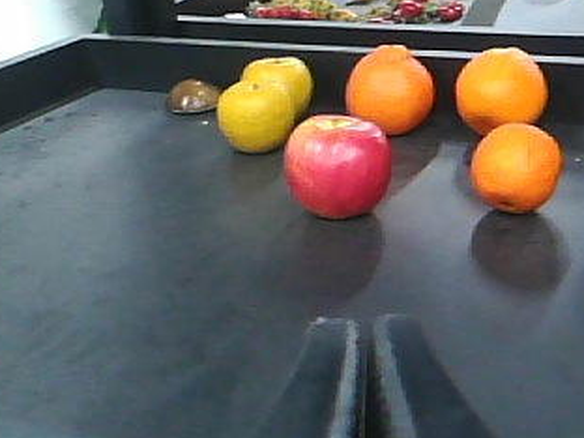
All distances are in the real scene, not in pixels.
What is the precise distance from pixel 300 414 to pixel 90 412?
20.68 inches

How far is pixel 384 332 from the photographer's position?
0.111 meters

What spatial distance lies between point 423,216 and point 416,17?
0.679 m

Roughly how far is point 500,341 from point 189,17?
32.11 inches

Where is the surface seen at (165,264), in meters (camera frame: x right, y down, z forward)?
(-0.102, 0.037, 0.766)

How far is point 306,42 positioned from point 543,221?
0.530 m

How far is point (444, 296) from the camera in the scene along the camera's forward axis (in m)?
0.677

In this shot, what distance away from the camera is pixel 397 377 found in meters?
0.100

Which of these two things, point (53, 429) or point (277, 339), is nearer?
point (53, 429)

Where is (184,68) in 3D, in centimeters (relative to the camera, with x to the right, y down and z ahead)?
(-13.7, -19.2, 118.4)

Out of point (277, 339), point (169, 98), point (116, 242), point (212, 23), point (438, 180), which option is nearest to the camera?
point (277, 339)

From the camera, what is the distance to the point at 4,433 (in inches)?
18.70

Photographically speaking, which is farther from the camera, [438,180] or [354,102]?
[354,102]

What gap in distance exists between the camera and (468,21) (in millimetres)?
1262

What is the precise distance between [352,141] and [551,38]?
402mm

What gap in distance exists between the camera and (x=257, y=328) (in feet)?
2.176

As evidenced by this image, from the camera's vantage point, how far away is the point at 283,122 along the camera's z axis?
0.973 meters

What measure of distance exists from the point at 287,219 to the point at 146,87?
47.3cm

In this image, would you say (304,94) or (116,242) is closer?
(116,242)

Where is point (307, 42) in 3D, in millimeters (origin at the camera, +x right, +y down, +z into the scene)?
(20, -232, 1203)

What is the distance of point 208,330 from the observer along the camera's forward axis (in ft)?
2.187

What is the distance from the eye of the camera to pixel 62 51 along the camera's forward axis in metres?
1.206

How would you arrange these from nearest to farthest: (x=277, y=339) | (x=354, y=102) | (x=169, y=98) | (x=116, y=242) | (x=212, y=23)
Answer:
(x=277, y=339), (x=116, y=242), (x=354, y=102), (x=169, y=98), (x=212, y=23)
